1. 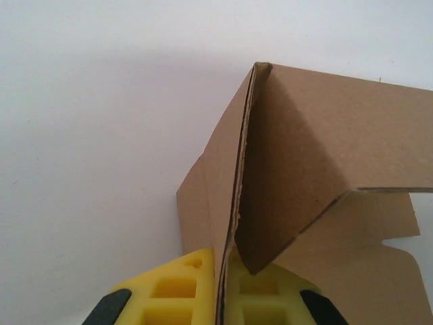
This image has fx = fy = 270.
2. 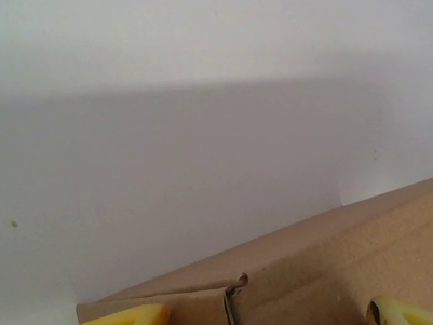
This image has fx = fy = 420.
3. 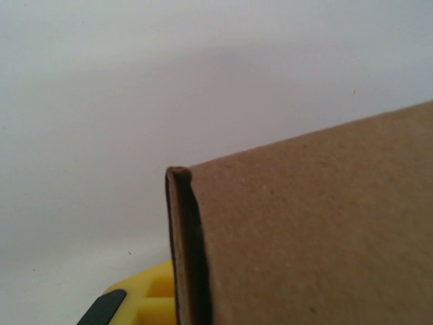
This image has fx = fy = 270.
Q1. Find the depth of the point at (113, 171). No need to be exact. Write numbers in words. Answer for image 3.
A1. Twenty-one centimetres.

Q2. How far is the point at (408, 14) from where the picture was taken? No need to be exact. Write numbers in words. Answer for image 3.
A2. Thirty-seven centimetres.

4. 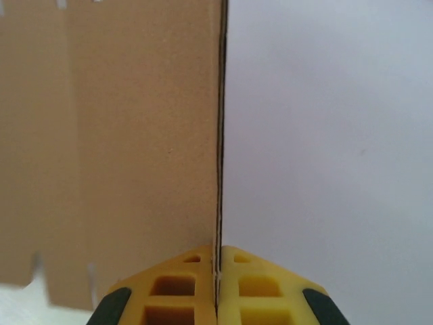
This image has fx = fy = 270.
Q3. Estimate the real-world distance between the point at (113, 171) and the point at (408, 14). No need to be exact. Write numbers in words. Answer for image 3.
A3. Forty-four centimetres.

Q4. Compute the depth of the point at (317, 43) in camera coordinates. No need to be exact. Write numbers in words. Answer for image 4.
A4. Thirty-one centimetres.

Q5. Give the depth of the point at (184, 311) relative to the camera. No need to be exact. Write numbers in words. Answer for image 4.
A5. Six centimetres.

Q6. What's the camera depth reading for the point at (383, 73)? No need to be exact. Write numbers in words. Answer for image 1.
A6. Twenty-six centimetres.

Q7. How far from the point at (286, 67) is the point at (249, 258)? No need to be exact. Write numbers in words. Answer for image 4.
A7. Twenty-six centimetres.

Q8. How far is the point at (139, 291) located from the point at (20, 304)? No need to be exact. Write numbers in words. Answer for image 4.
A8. Twenty centimetres.

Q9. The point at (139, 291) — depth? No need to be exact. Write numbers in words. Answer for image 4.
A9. Six centimetres.

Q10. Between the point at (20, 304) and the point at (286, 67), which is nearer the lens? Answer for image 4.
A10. The point at (20, 304).

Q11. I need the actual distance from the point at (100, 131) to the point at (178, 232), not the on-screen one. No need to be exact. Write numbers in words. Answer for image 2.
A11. Five centimetres.

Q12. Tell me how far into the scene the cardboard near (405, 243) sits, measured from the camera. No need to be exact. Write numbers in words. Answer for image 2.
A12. Eleven centimetres.

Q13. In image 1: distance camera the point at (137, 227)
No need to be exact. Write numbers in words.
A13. Fourteen centimetres.

